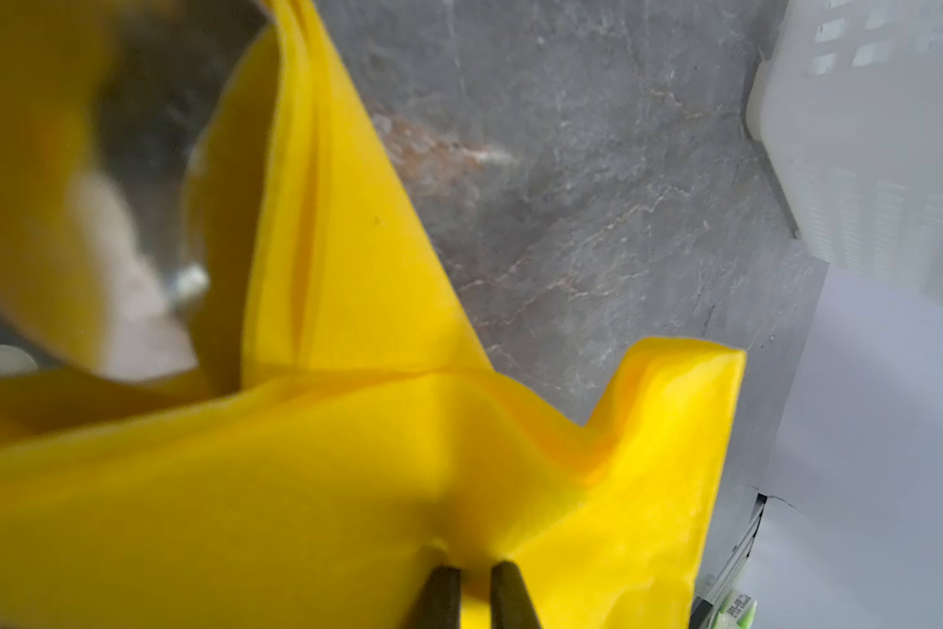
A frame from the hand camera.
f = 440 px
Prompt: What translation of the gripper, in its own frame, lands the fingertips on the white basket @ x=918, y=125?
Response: Right 13.8 cm, up 8.2 cm, forward 8.2 cm.

